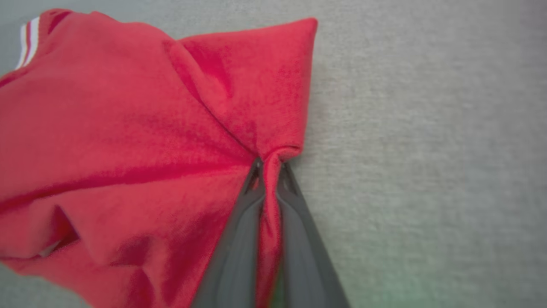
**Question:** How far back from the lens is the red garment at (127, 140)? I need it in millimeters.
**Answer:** 92 millimeters

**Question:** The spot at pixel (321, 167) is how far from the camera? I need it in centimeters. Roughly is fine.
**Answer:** 9 centimeters

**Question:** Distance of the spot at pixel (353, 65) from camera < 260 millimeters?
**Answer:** yes

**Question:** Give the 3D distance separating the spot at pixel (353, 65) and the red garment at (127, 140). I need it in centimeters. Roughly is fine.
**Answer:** 12 centimeters

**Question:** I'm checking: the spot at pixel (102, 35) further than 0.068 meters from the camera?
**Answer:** yes

